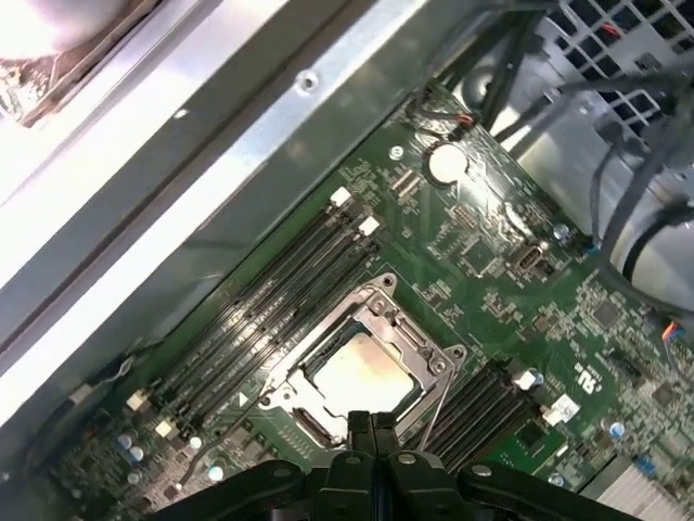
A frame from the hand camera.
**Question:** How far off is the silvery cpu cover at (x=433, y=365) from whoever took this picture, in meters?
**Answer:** 0.229 m

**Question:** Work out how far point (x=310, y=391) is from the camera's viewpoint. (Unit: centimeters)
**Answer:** 22.9 cm

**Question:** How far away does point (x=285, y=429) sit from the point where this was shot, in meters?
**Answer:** 0.236 m

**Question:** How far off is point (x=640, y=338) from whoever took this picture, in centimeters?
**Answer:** 24.0 cm

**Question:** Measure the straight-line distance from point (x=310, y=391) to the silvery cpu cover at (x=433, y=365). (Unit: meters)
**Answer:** 0.067 m

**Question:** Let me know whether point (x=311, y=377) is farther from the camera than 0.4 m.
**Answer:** No

